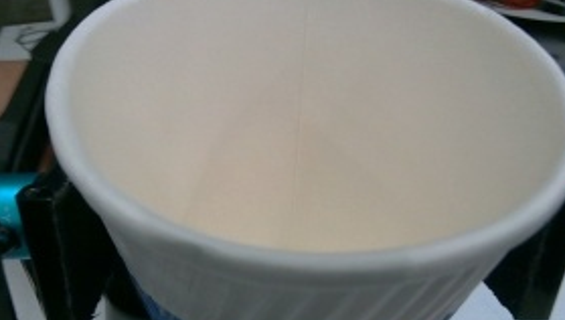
Tell me how far into the scene the spot at pixel x=37, y=94 sits, measured from the camera. No need to be exact. Tell me briefly.
Depth: 0.14 metres.
Tell me how far into the scene the spot at pixel x=23, y=272 sits, measured from the camera. No need to be exact. Tell me briefly.
Depth: 0.28 metres.
Tell me how far into the scene the spot at pixel x=357, y=173 sits, measured from the camera. No need to be exact. Tell me briefly.
Depth: 0.13 metres.
Tell me how far into the scene the spot at pixel x=545, y=41 sits, measured from the camera. No need to be exact. Tell me briefly.
Depth: 2.46 metres.
Tell me how far into the scene the spot at pixel x=15, y=286 sits, measured from the camera. No need to be exact. Tell me briefly.
Depth: 0.27 metres.
Tell me how far into the scene the spot at pixel x=327, y=268 sits, measured from the camera. No need to be exact. Tell me briefly.
Depth: 0.05 metres.
Camera distance of the spot at pixel x=9, y=43? No need to be exact. Tell me briefly.
It's 2.04 metres away.
